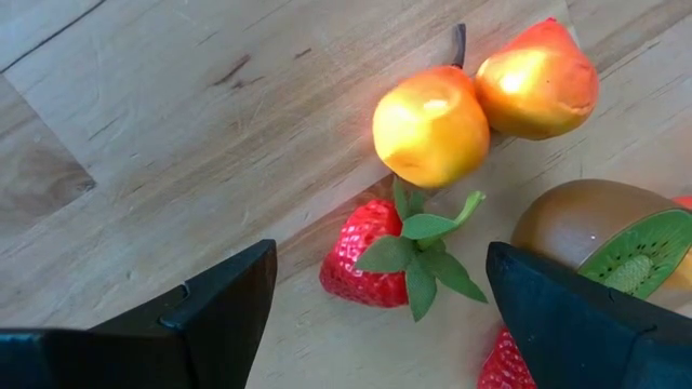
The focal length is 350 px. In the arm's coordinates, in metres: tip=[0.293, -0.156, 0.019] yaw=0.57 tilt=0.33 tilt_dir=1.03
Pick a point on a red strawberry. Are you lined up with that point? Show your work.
Red strawberry: at (505, 374)
Spot straight below the gripper: (380, 258)
Error right in the picture ≈ 0.047 m
Error up in the picture ≈ -0.048 m
Picture right, in the arm's axes = (cos(yaw), sin(yaw)) = (cos(0.57), sin(0.57)) = (0.842, 0.540)
Picture up, in the arm's axes = (-sin(yaw), cos(yaw)) = (-0.540, 0.842)
Move = error right × picture right + error up × picture up = 0.047 × (0.842, 0.540) + (-0.048) × (-0.540, 0.842) = (0.065, -0.015) m
Target = tip + move = (0.293, -0.156) + (0.065, -0.015) = (0.358, -0.171) m
Length of the move = √(0.065² + (-0.015)²) = 0.067 m
Lined up (within 0.02 m)? 0.067 ≥ 0.02, so no
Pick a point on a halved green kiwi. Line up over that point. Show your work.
Halved green kiwi: at (638, 258)
Spot straight below the gripper: (380, 258)
Error right in the picture ≈ 0.066 m
Error up in the picture ≈ 0.003 m
Picture right, in the arm's axes = (cos(yaw), sin(yaw)) = (cos(0.57), sin(0.57)) = (0.842, 0.540)
Picture up, in the arm's axes = (-sin(yaw), cos(yaw)) = (-0.540, 0.842)
Move = error right × picture right + error up × picture up = 0.066 × (0.842, 0.540) + 0.003 × (-0.540, 0.842) = (0.054, 0.038) m
Target = tip + move = (0.293, -0.156) + (0.054, 0.038) = (0.347, -0.118) m
Length of the move = √(0.054² + 0.038²) = 0.066 m
Already lined up (within 0.02 m)? 0.066 ≥ 0.02, so no
